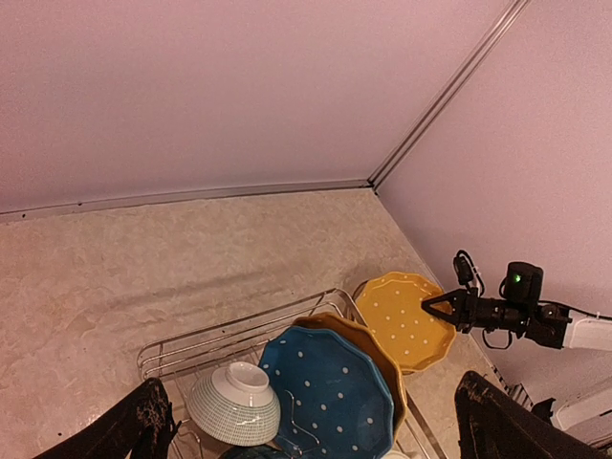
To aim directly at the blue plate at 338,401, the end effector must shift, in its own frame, down.
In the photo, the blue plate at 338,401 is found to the right of the gripper.
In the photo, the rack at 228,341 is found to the left of the gripper.
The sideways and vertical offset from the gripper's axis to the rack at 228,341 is 11 cm left and 26 cm down.
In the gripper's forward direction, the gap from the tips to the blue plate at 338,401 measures 16 cm.
